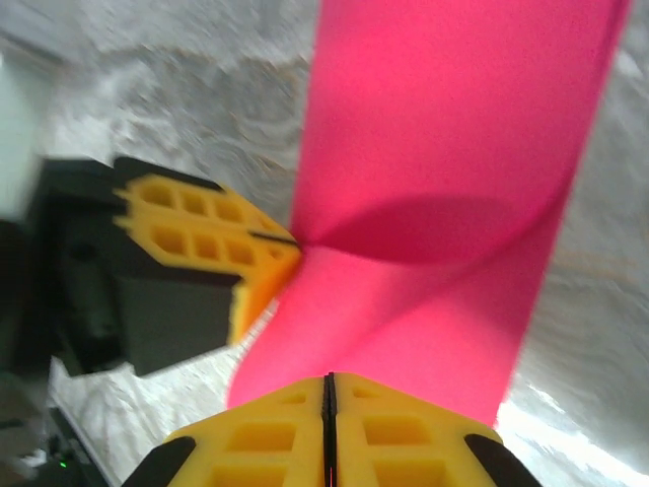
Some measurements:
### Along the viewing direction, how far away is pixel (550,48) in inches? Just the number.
3.8

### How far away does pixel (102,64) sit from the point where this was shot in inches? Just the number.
11.3

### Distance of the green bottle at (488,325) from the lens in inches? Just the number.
green bottle not found

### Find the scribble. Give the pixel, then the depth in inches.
not in this picture

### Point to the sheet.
(435,152)

